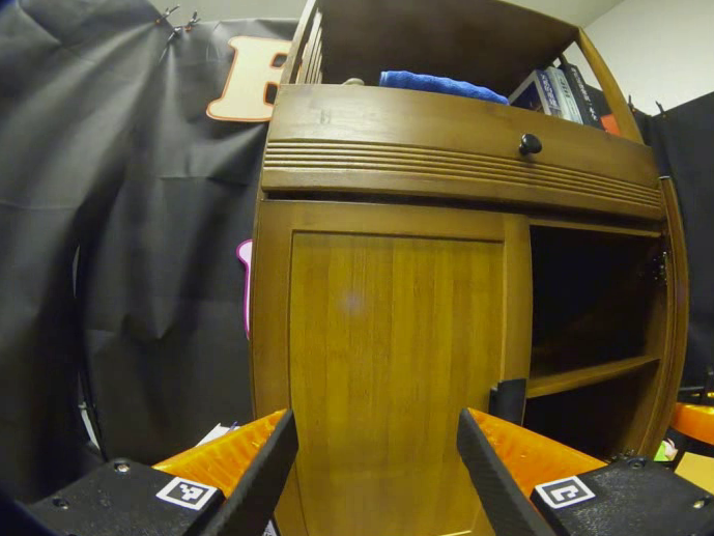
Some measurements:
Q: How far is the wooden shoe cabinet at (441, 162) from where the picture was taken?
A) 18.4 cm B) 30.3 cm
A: B
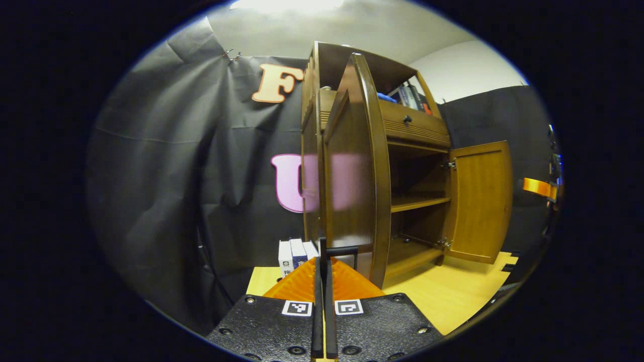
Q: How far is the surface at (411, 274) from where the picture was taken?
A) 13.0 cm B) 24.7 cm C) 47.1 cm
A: C
